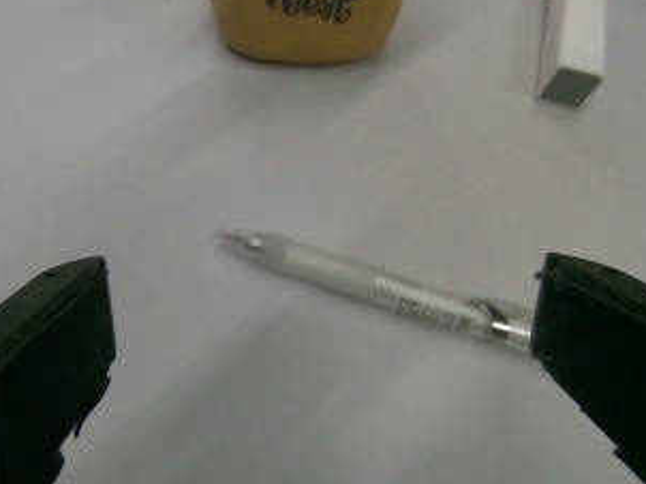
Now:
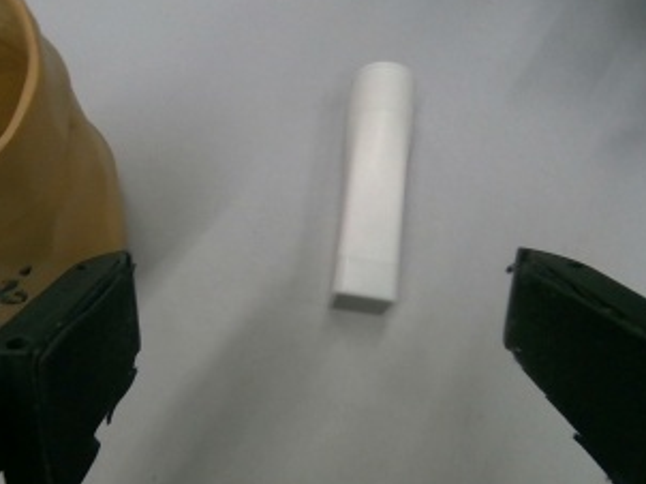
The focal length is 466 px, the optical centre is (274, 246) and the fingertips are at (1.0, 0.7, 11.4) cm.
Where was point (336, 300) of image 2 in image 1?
[552, 82]
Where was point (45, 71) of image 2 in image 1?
out of view
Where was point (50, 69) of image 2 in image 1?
out of view
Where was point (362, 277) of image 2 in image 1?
[578, 59]
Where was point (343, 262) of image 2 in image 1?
[561, 50]
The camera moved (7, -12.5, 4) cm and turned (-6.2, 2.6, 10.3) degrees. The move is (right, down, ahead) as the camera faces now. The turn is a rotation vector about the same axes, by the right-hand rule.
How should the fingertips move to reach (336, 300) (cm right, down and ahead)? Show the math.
In image 1: (552, 82)
Lens distortion: small
With the camera's turn undone = (552, 82) rotated by (6.2, -2.6, -10.3) degrees = (498, -19)
Disparity in y = -19 − 300 = -319 px
Pixels from centre = -19 − 246 = -265 px
Depth = (focal length × move down − pixels from centre × move ahead) / disparity = (466 × (-12.5) − (-265) × 4) / (-319) = (-5825 − (-1060)) / (-319) = -4765 / (-319) = 14.9 cm
Right of the camera = (x − centre x) × depth / focal length = (336 − 274) × 14.9 / 466 = 2.0 cm
Down from the camera = (y − centre y) × depth / focal length = (300 − 246) × 14.9 / 466 = 1.7 cm
Offset = (right, down, depth) − fingertips = (2.0, 1.7, 14.9) − (1.0, 0.7, 11.4) = (1.0, 1.0, 3.5) cm
Is that point where the fingertips would close? no
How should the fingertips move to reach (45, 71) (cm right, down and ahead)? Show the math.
In image 1: out of view, so can't triangulate
Depth ≈ 10.1 cm
Right of the camera = (x − centre x) × depth / focal length = (45 − 274) × 10.1 / 466 = -5.0 cm
Down from the camera = (y − centre y) × depth / focal length = (71 − 246) × 10.1 / 466 = -3.8 cm
Offset = (right, down, depth) − fingertips = (-5.0, -3.8, 10.1) − (1.0, 0.7, 11.4) = (-6.0, -4.5, -1.3) cm
Is that point where the fingertips would close? no
